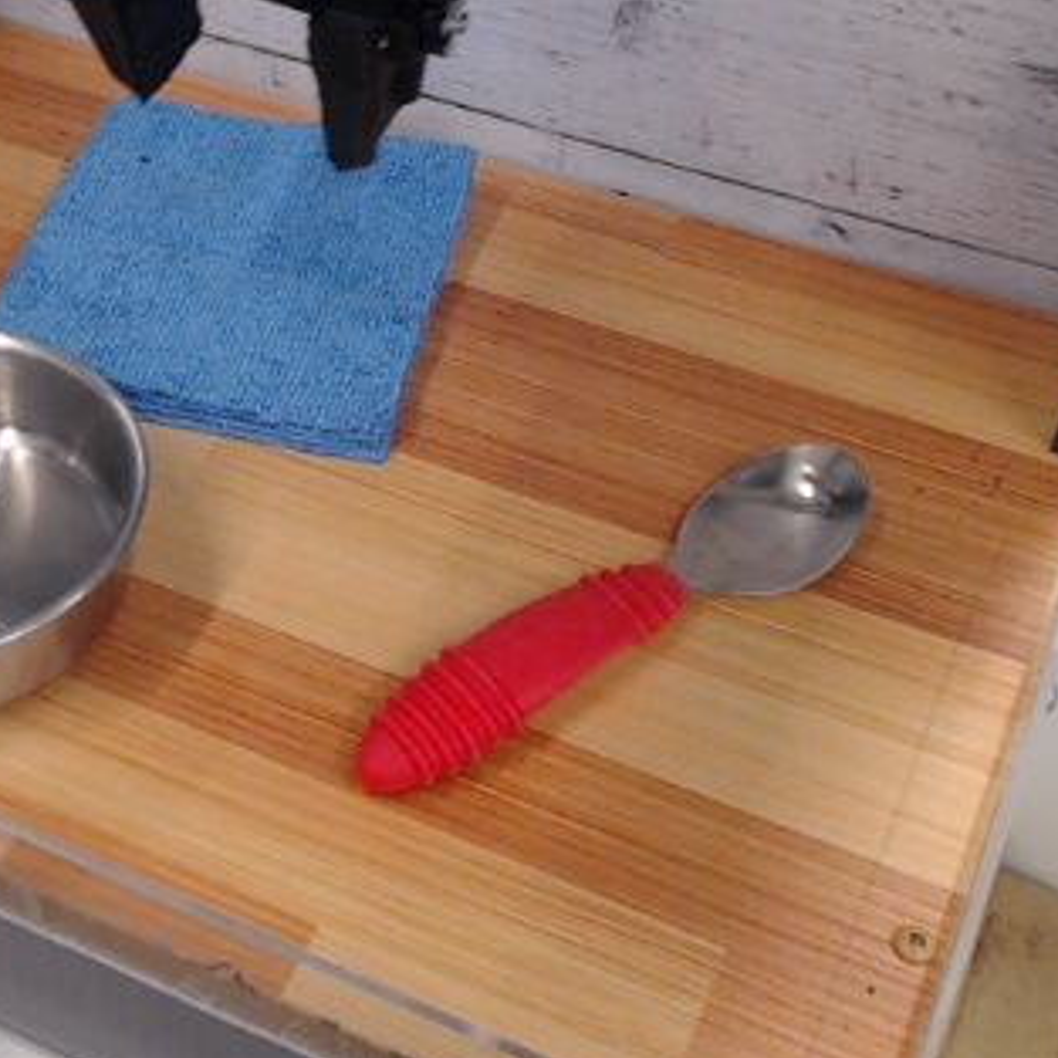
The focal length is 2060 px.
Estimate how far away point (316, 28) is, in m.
0.41
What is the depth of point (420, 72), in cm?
44.1
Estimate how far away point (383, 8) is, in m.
0.40
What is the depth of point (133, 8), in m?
0.45
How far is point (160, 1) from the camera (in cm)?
45.7
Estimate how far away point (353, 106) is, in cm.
42.2
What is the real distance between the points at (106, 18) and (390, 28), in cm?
7.1
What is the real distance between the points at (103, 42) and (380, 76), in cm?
7.5
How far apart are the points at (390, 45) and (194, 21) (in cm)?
7.7
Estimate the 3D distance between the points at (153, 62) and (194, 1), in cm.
1.8
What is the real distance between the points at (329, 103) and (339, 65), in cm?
1.4
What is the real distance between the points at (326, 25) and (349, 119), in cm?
2.8
